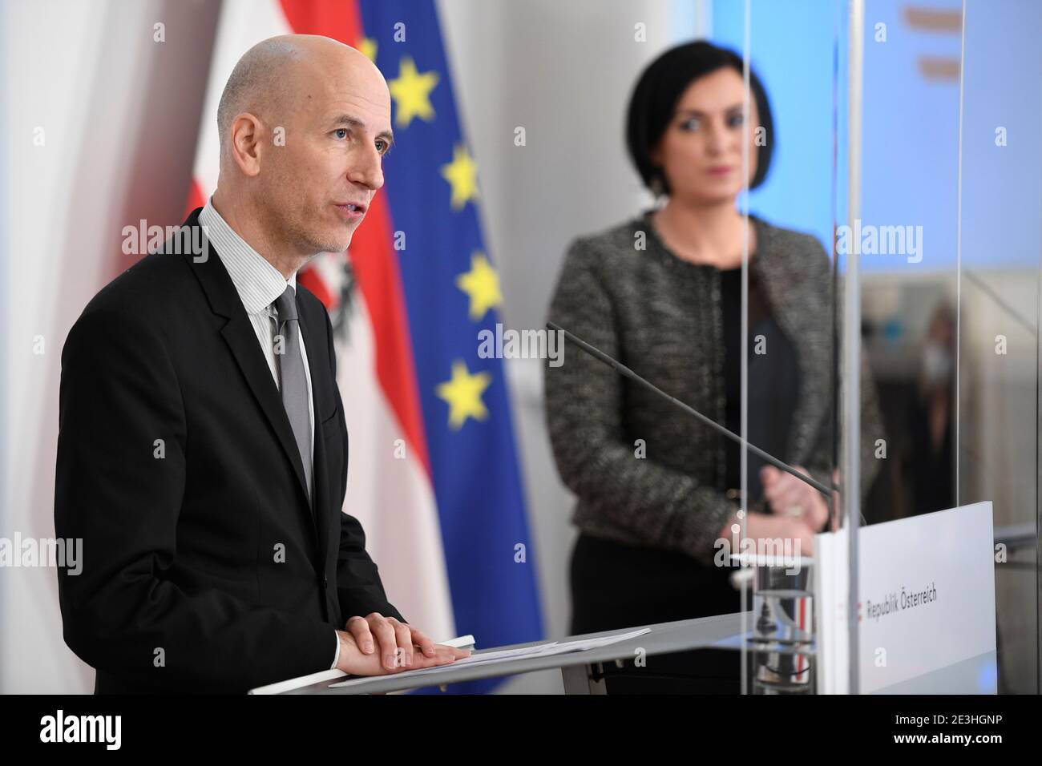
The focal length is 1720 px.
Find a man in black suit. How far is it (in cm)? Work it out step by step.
Position in the image: (232, 411)
Endpoints: (190, 687), (284, 35)
Size in the image = sqrt((284 - 190)^2 + (687 - 35)^2) = 659 px
Real size: about 63.5 cm
Distance from the camera = focal length * real size / size in the image = 1720 * 63.5 / 659 = 165.7 cm
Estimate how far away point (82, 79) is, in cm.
277.6
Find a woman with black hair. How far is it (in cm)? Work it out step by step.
Position in the image: (692, 359)
Endpoints: (671, 617), (712, 46)
Size in the image = sqrt((712 - 671)^2 + (617 - 46)^2) = 572 px
Real size: about 85.5 cm
Distance from the camera = focal length * real size / size in the image = 1720 * 85.5 / 572 = 257.1 cm
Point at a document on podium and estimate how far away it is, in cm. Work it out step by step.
Position in the image: (506, 655)
Endpoints: (329, 687), (650, 630)
Size in the image = sqrt((650 - 329)^2 + (687 - 630)^2) = 326 px
Real size: about 30.0 cm
Distance from the camera = focal length * real size / size in the image = 1720 * 30.0 / 326 = 158.3 cm
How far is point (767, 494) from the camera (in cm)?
152.0
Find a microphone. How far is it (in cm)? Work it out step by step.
Position in the image: (692, 412)
Endpoints: (546, 324), (829, 493)
Size in the image = sqrt((829 - 546)^2 + (493 - 324)^2) = 330 px
Real size: about 31.6 cm
Distance from the camera = focal length * real size / size in the image = 1720 * 31.6 / 330 = 164.7 cm
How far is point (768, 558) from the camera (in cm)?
149.6
